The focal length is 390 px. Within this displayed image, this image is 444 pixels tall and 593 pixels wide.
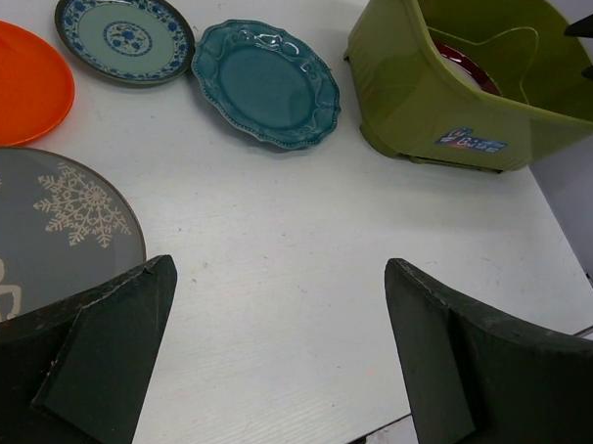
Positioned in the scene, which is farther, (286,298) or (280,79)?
(280,79)

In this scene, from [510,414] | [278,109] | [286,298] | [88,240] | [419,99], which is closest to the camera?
[510,414]

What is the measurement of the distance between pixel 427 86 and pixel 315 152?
15.6cm

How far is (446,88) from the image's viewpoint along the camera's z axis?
42.8cm

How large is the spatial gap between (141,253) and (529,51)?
73.2cm

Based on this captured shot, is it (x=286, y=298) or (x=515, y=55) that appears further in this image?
(x=515, y=55)

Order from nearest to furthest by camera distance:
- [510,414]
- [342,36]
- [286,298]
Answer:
[510,414], [286,298], [342,36]

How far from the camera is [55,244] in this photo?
33.1 centimetres

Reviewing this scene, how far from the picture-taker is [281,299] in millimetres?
407

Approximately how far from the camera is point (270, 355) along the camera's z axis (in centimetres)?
37.9

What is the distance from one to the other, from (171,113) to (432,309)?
0.412 meters

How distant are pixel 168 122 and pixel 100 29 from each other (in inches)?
5.44

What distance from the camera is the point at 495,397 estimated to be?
0.068 meters

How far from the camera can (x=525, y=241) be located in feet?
2.061

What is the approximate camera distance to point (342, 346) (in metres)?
0.416

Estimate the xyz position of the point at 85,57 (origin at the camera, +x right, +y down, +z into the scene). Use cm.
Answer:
(-22.9, -17.9, 41.1)

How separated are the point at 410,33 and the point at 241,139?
23.4 cm

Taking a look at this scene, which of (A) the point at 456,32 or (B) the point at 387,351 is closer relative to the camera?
(B) the point at 387,351

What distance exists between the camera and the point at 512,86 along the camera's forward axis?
2.374 feet

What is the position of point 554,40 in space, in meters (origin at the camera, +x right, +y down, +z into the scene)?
(0.441, -0.311, 0.656)

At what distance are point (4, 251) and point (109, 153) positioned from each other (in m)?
0.133

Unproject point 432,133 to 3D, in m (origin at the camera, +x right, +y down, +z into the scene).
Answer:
(0.175, -0.115, 0.498)

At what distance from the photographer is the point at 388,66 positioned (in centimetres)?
49.2
